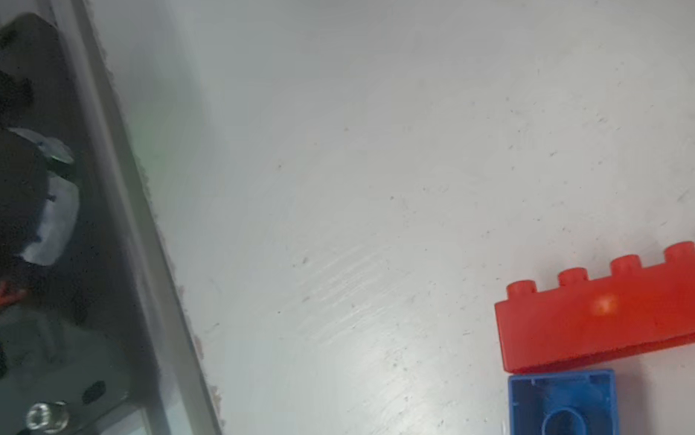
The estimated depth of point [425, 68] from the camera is 209mm.
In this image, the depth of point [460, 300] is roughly 171mm.
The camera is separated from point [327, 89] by 226mm.
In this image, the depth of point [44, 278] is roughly 235mm.
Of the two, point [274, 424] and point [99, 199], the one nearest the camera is point [274, 424].
